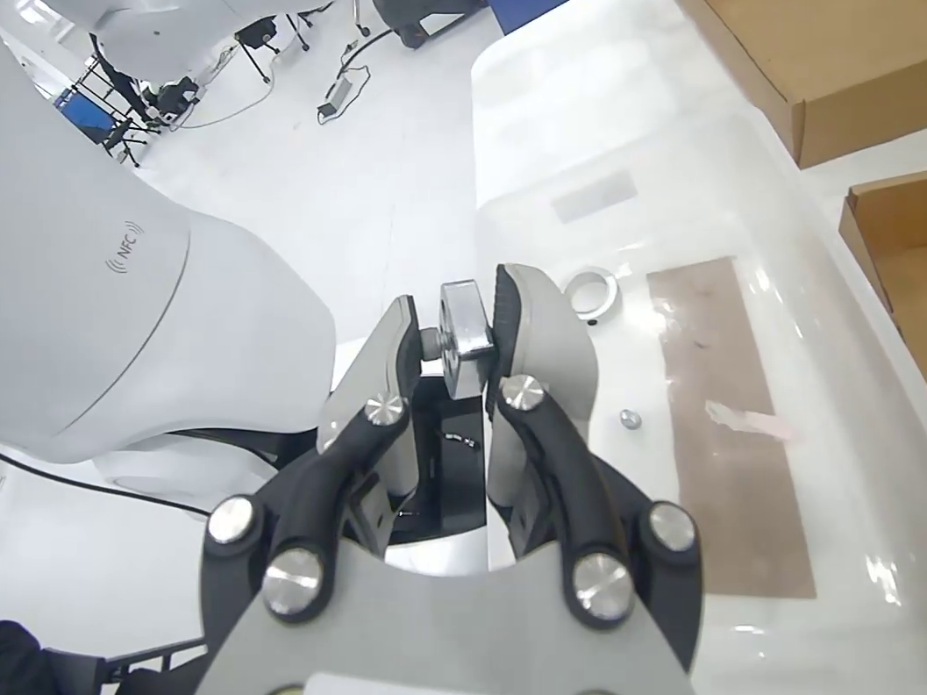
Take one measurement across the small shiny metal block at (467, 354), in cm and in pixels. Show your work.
True span ≈ 3.3 cm
Edge pixels: (456, 282), (474, 396)
Span in the image = sqrt((474 - 456)^2 + (396 - 282)^2) = 115 px
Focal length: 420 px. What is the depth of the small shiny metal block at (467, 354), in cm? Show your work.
Depth = focal length * true span / span in the image = 420 * 3.3 / 115 = 12.1 cm
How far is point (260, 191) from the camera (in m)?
2.275
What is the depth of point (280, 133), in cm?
253.0
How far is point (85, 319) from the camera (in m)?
0.250
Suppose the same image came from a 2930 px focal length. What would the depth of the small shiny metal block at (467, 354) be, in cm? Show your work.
Depth = focal length * true span / span in the image = 2930 * 3.3 / 115 = 84.1 cm
